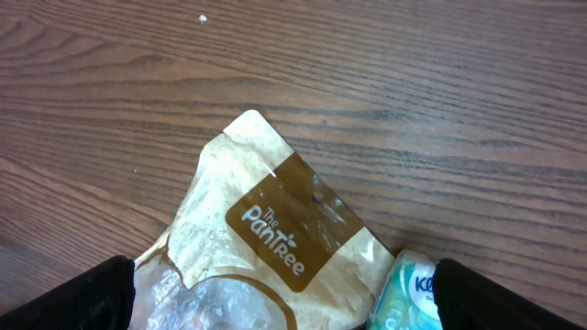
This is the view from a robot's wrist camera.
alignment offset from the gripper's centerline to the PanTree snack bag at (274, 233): 11 mm left, then 48 mm down
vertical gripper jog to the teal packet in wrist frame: 68 mm down
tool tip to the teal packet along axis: 54 mm
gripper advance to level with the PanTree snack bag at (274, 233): 82 mm
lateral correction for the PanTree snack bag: 11 mm left
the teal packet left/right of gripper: right
